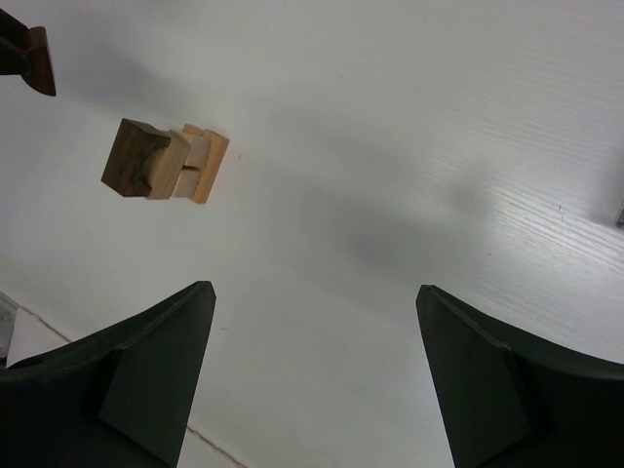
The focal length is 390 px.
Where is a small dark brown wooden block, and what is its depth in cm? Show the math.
Location: (139, 140)
Edge pixels: (123, 195), (148, 124)
Span in the image = √((148 − 123)² + (195 − 124)²) = 75 px
True span ≈ 6.4 cm
Distance = focal length × true span ÷ span in the image = 390 × 6.4 ÷ 75 = 33.3 cm
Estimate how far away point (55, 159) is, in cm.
48.9
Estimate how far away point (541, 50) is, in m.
0.295
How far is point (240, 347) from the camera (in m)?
0.422
